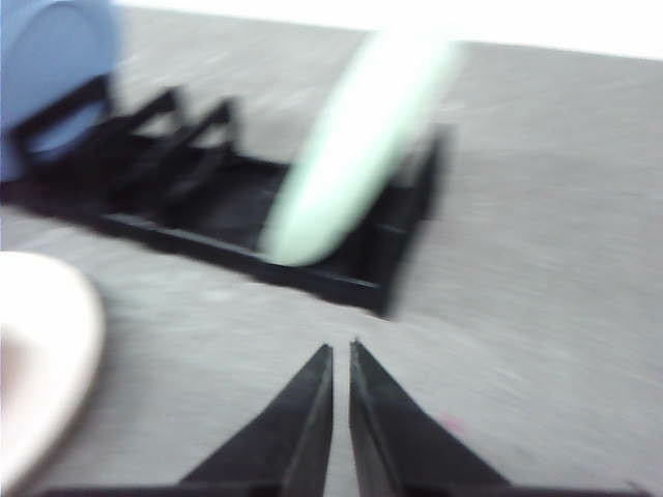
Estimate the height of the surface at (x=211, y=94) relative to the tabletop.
0 inches
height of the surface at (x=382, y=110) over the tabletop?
6 inches
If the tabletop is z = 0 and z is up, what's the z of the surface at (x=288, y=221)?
4 inches
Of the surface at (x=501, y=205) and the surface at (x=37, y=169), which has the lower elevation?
The surface at (x=501, y=205)
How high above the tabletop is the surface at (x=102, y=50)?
4 inches
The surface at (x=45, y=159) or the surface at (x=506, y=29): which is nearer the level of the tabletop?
The surface at (x=506, y=29)
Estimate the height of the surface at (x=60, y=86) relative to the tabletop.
3 inches
